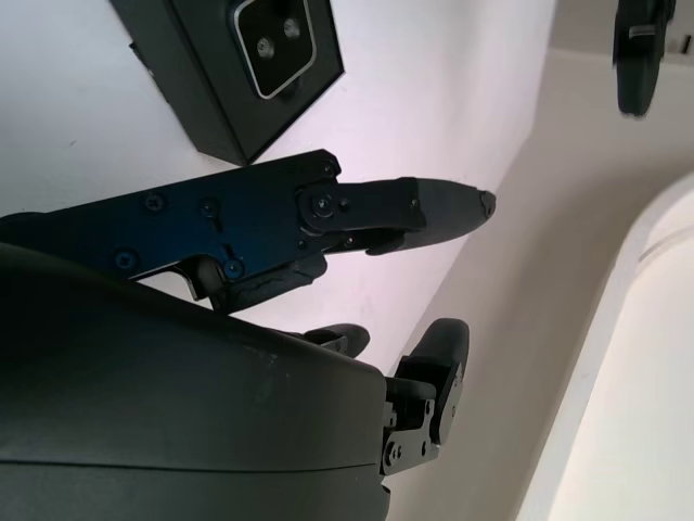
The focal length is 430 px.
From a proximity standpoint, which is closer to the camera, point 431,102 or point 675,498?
point 431,102

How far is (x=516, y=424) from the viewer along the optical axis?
2.291 feet

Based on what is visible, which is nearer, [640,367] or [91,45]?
[91,45]

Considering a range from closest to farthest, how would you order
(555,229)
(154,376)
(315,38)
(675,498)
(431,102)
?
1. (154,376)
2. (315,38)
3. (431,102)
4. (675,498)
5. (555,229)

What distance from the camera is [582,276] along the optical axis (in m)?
0.762

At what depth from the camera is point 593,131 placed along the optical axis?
2.810 feet

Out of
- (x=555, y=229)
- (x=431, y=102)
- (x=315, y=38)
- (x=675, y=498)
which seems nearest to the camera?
(x=315, y=38)

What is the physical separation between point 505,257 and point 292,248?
77.8 cm

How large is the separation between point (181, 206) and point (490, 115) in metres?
0.568

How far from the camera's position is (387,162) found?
1.251ft

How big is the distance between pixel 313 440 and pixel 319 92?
18.1 centimetres

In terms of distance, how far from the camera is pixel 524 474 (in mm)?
667

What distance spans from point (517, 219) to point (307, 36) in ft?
2.361

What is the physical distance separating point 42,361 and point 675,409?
0.858 meters

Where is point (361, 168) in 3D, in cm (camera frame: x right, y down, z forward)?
(0.5, -7.6, 35.0)

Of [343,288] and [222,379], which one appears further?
[343,288]

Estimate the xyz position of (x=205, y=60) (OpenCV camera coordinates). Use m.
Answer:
(-0.057, -0.076, 0.161)

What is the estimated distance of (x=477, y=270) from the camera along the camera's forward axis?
0.811m

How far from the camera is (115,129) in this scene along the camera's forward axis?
0.591ft

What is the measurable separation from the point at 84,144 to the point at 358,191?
0.457 feet

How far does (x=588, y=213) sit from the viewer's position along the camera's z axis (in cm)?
80.0

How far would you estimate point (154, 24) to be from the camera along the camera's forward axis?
0.511 feet

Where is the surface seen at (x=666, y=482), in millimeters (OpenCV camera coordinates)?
(466, 331, 635)
